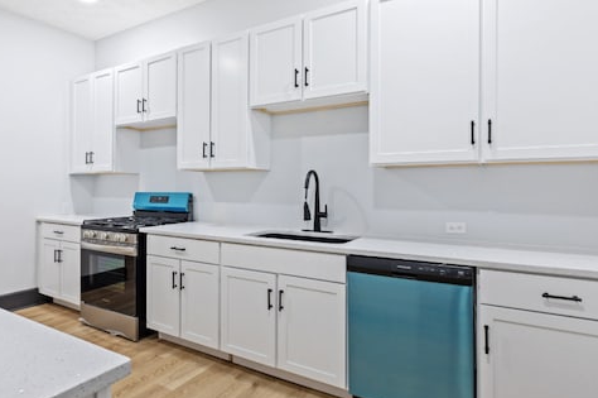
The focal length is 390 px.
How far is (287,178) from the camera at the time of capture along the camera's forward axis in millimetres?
2890

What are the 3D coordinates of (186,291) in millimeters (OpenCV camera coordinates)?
(-779, 630, 2641)

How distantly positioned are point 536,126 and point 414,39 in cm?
75

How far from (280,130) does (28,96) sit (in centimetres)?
250

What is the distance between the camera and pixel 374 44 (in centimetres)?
224

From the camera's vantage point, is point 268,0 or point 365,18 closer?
point 365,18

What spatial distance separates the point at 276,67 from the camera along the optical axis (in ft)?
8.43

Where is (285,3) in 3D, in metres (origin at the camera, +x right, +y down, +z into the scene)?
(-0.11, -1.48, 2.91)

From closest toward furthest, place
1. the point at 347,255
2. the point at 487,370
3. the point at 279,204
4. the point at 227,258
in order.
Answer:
the point at 487,370
the point at 347,255
the point at 227,258
the point at 279,204

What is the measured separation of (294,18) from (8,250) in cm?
313

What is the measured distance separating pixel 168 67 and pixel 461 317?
9.06ft

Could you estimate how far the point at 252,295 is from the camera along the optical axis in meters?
2.37

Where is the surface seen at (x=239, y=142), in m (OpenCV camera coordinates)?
(-0.44, -0.41, 2.79)

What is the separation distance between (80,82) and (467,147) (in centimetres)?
357

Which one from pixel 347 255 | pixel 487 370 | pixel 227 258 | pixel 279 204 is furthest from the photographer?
pixel 279 204

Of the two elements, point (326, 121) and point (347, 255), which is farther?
point (326, 121)

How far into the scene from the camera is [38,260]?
3.51 meters

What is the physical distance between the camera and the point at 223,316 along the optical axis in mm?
2485

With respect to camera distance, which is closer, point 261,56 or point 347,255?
point 347,255

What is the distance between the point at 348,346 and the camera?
6.71 feet

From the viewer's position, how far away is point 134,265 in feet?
9.17

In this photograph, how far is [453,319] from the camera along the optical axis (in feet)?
5.75

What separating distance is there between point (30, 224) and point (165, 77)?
1.91 metres
